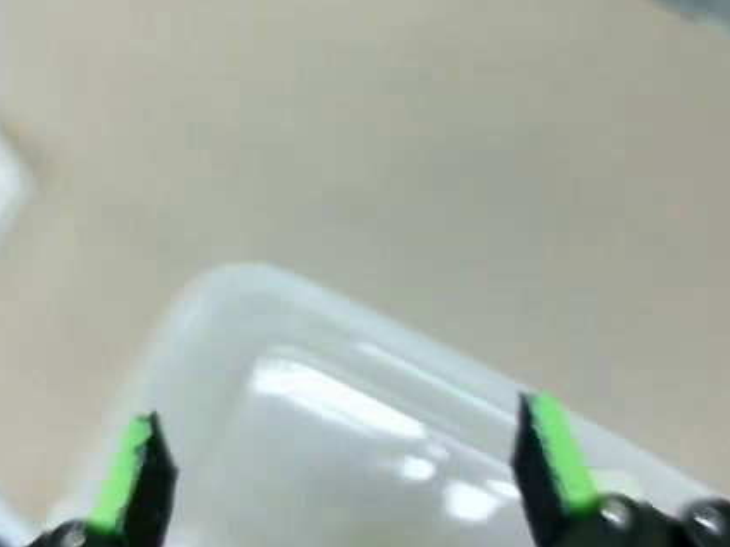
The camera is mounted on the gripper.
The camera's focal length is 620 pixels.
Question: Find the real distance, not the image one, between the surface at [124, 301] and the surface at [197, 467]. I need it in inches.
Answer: 4.7 in

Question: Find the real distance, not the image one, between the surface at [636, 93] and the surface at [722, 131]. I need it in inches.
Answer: 3.0 in

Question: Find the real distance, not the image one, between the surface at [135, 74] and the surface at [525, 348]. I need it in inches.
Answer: 13.5 in

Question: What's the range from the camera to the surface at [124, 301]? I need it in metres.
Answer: 0.395 m

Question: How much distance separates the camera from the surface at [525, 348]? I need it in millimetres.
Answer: 384 mm

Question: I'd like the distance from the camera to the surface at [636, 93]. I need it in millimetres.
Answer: 432 mm

